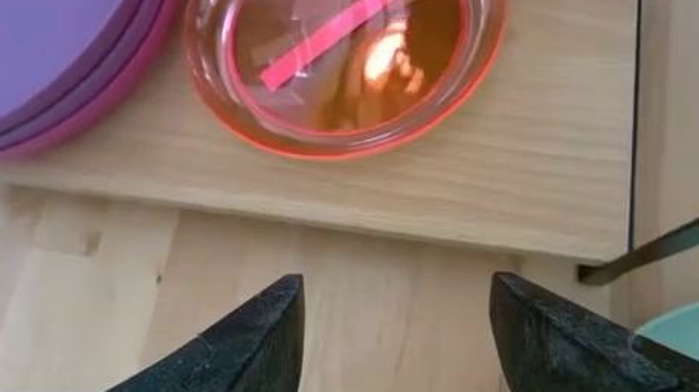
The purple plate at pixel [0, 9] lies roughly 310 mm from the fingertips.
